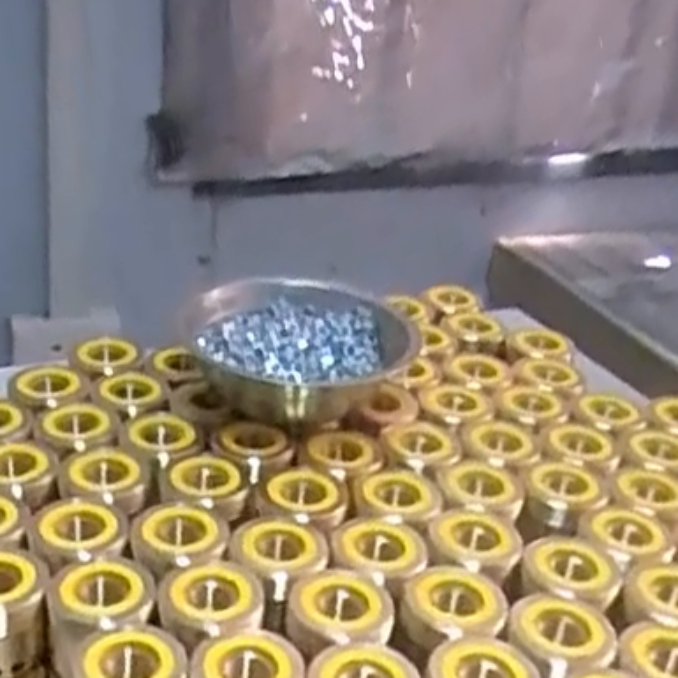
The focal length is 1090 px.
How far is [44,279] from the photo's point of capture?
1.039m

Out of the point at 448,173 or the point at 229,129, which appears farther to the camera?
the point at 448,173

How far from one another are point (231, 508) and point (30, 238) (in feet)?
1.824

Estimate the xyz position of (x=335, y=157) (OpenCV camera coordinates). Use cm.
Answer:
(-0.3, -17.0, 102.8)

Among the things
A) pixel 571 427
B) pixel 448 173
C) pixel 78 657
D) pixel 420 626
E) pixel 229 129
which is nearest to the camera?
pixel 78 657

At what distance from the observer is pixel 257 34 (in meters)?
0.967

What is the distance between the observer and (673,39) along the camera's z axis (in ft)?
3.856

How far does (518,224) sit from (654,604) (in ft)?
2.505

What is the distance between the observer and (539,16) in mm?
1124

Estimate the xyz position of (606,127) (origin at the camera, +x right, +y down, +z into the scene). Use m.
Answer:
(0.286, -0.226, 1.180)

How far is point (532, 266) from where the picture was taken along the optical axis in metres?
1.107

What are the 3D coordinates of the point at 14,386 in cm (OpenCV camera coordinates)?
(-16.7, 2.4, 55.7)

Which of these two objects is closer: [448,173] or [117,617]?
[117,617]

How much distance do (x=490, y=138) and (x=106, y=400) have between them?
0.665 metres

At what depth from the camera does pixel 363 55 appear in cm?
101.6

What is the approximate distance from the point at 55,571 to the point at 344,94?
681mm

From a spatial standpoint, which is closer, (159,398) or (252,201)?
(159,398)

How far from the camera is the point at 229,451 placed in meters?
0.534

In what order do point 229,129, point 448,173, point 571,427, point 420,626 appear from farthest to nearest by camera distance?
point 448,173 → point 229,129 → point 571,427 → point 420,626

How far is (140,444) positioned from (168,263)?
498 mm

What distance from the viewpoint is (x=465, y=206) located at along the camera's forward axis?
1.131 m

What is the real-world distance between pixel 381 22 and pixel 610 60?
11.02 inches

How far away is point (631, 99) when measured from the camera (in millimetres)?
1191
